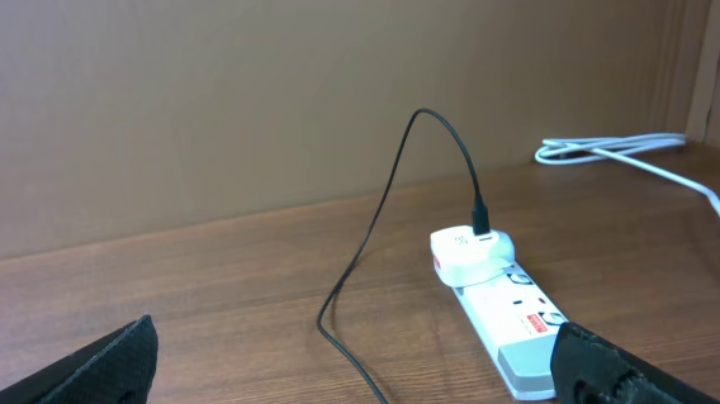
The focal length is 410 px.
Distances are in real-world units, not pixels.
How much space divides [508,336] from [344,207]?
1.119ft

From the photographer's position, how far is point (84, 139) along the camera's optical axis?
0.57 metres

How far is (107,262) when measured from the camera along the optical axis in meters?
0.57

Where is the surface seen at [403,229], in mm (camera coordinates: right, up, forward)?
(55, -35, 517)

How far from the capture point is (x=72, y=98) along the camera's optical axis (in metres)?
0.54

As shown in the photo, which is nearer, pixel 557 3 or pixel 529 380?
pixel 529 380

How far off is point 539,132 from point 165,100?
0.55m

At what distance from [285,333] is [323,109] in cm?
32.2

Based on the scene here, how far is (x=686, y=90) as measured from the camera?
0.61 metres

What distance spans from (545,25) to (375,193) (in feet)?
1.09

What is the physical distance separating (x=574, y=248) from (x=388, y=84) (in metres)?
0.32

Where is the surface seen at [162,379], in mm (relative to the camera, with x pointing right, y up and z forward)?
(-171, -154, 355)

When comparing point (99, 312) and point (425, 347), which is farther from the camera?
point (99, 312)

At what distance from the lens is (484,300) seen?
343 millimetres

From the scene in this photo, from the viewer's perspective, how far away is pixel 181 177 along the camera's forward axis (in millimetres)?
605

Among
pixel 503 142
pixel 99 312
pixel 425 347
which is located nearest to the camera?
pixel 425 347

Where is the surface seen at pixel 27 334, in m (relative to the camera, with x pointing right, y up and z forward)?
(-0.364, -0.146, 0.445)

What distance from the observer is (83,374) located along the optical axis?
70 millimetres

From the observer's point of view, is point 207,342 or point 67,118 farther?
point 67,118

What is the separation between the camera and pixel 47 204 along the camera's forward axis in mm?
603

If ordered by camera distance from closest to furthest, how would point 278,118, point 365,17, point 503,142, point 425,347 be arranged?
point 425,347
point 365,17
point 278,118
point 503,142

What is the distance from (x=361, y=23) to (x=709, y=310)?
472mm

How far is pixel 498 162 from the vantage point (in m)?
0.64
